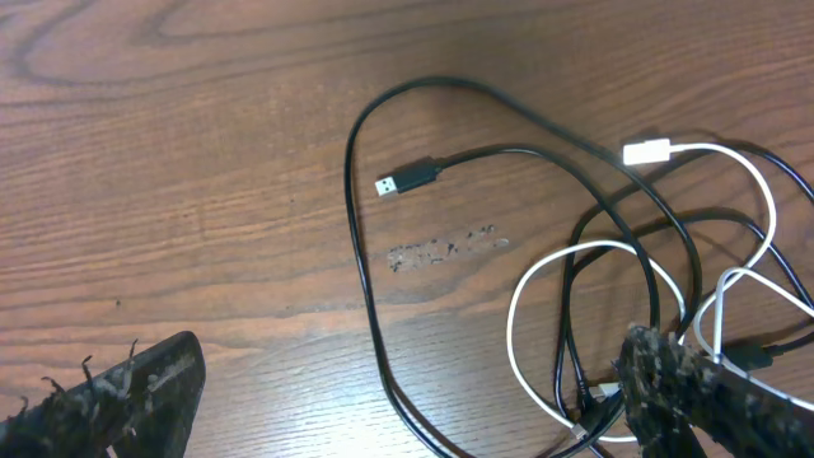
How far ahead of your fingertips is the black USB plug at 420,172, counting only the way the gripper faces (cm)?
~20.0 cm
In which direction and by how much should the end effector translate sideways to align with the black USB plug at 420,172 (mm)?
10 mm to the right
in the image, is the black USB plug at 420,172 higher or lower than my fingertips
higher
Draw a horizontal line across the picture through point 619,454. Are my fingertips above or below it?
above
